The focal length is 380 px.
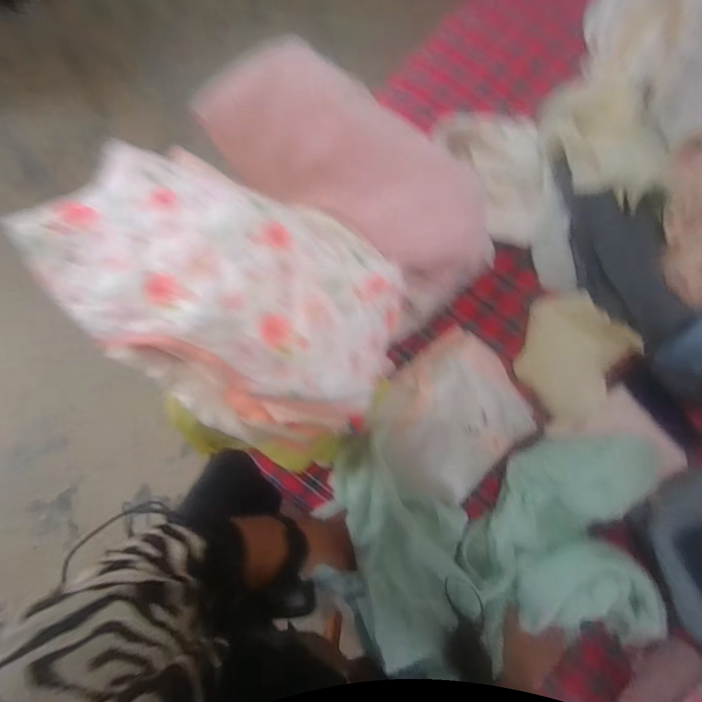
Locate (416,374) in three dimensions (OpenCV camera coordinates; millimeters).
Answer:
(98, 36, 568)

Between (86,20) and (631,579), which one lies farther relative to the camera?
(86,20)

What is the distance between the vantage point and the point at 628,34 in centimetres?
62.7

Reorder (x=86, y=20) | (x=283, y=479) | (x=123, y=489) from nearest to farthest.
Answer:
(x=283, y=479)
(x=123, y=489)
(x=86, y=20)

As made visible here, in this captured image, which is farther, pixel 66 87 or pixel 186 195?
pixel 66 87

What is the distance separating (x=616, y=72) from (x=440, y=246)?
20.78 inches

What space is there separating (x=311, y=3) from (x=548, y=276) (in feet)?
4.884

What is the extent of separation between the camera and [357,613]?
21.31 inches

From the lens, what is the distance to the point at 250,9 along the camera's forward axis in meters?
1.367

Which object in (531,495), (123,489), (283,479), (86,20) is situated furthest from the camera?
(86,20)

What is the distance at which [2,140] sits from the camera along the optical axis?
124.1cm

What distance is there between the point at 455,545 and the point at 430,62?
796mm

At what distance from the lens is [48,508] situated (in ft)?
3.459

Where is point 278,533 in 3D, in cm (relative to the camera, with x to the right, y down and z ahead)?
(-8.5, 21.4, 44.3)

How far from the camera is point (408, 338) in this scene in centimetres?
59.4

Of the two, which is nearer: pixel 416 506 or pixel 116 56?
pixel 416 506

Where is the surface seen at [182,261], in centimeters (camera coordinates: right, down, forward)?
(-15.4, -8.2, 34.6)

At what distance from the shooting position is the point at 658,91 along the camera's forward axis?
0.644 metres

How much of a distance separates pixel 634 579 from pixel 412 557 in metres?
0.328

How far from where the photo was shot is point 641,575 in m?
0.541

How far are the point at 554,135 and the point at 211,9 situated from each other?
1.409 metres

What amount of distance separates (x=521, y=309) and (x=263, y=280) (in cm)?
44.0

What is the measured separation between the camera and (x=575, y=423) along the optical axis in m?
0.559
